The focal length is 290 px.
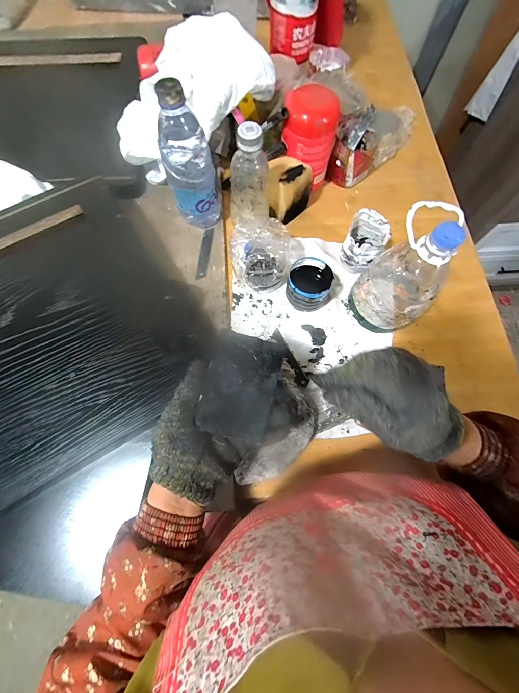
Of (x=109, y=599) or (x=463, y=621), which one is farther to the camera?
(x=109, y=599)

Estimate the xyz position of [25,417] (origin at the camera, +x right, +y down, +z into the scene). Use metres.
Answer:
(-0.284, 0.086, 0.349)

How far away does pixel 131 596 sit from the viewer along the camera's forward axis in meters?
0.225

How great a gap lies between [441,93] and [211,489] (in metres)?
1.492

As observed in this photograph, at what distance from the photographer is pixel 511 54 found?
33.14 inches

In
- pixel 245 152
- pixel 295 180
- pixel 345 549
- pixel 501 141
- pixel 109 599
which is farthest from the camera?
pixel 501 141

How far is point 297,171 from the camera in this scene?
17.83 inches

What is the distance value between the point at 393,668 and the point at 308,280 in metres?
0.409

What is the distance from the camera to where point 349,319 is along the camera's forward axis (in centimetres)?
45.4

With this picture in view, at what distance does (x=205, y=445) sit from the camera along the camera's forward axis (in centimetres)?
27.1

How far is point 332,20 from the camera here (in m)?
0.540

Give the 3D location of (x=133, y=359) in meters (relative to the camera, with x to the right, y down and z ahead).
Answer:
(-0.161, 0.017, 0.369)

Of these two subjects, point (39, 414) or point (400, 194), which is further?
point (400, 194)

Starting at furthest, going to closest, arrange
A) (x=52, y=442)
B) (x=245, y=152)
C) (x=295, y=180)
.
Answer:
1. (x=295, y=180)
2. (x=245, y=152)
3. (x=52, y=442)

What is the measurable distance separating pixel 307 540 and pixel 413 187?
1.985 ft

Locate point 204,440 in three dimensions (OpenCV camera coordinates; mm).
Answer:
(-52, 89, 271)

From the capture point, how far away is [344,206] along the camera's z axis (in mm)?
525

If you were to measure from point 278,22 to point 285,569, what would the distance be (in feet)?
2.687

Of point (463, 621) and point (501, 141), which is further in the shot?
point (501, 141)

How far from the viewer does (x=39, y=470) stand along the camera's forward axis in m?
0.316

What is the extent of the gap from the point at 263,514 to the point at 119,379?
23.5 centimetres

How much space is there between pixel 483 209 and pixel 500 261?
0.298 meters

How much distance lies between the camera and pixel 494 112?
0.924 meters
